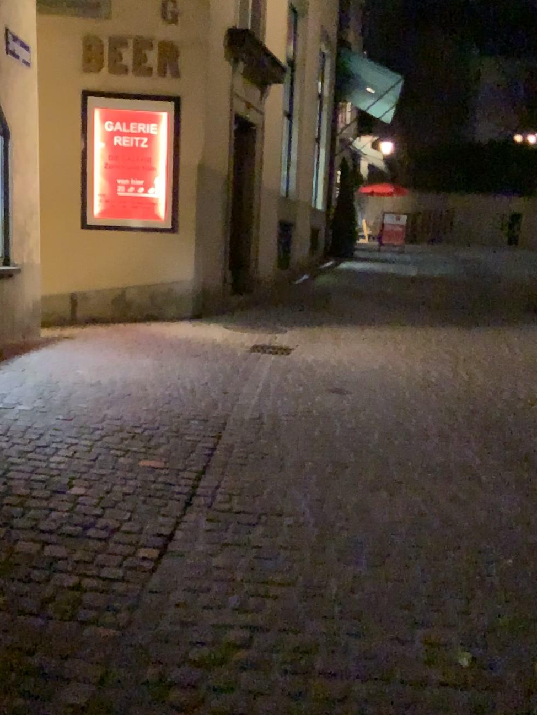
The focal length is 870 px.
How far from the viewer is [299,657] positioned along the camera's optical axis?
2515mm

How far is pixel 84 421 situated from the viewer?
190 inches

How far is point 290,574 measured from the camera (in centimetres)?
309

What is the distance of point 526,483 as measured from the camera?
13.8ft

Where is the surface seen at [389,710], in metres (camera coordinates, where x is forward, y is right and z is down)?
(2.26, 0.31, 0.92)

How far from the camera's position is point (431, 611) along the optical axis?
2835mm

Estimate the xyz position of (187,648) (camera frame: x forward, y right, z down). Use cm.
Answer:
(254, -24, 86)

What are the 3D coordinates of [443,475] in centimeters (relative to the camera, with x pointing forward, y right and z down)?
(429, 85, 58)

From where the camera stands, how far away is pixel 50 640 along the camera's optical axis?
252 cm

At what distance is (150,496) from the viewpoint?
3778 millimetres

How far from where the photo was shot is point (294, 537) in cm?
344

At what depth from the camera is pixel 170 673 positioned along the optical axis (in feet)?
7.87
